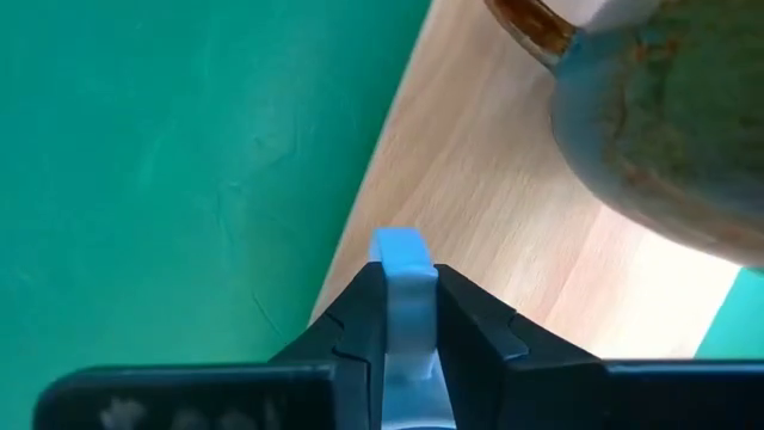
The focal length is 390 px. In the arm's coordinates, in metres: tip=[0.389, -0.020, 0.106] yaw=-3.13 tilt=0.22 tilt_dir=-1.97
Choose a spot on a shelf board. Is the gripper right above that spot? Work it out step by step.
Shelf board: at (501, 240)
Spot straight below the gripper: (419, 281)
Offset right in the picture ≈ 0.051 m
Offset up in the picture ≈ -0.004 m
Picture right, in the arm's axes = (cos(yaw), sin(yaw)) = (cos(-3.13), sin(-3.13)) = (-1.000, -0.012)
Picture up, in the arm's axes = (-sin(yaw), cos(yaw)) = (0.012, -1.000)
Move = offset right * picture right + offset up * picture up = 0.051 * (-1.000, -0.012) + (-0.004) * (0.012, -1.000) = (-0.051, 0.003) m
Goal = tip + move = (0.389, -0.020) + (-0.051, 0.003) = (0.338, -0.017) m
Length of the move = sqrt((-0.051)^2 + 0.003^2) = 0.051 m
Lined up (within 0.02 m)? 0.051 >= 0.02, so no
